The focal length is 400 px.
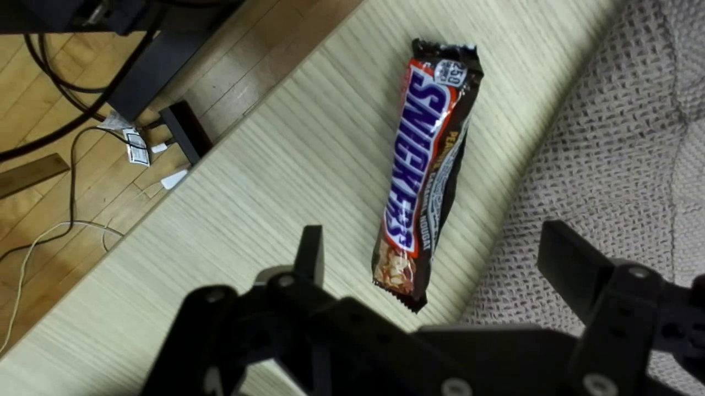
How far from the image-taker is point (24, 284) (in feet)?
3.647

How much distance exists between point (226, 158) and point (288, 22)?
2.420ft

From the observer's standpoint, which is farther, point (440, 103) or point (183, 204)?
point (183, 204)

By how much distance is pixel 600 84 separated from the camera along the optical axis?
17.2 centimetres

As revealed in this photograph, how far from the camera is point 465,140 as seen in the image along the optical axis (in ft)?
0.655

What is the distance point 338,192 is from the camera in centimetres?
21.0

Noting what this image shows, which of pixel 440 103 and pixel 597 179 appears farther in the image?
pixel 597 179

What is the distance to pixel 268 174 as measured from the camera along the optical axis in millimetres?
206

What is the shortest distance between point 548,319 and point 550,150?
0.089m

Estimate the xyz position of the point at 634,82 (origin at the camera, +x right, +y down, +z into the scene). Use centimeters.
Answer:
(11.6, -4.6, 16.8)

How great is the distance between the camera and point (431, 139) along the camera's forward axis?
0.548 feet

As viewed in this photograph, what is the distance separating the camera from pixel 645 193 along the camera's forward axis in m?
0.197

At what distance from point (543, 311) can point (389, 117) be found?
12.6 centimetres

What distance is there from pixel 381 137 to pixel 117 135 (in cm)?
94.3

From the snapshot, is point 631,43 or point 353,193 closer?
point 631,43

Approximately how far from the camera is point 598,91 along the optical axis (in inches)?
6.80

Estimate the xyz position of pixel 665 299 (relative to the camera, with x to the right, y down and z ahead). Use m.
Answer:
(0.081, 0.028, 0.106)
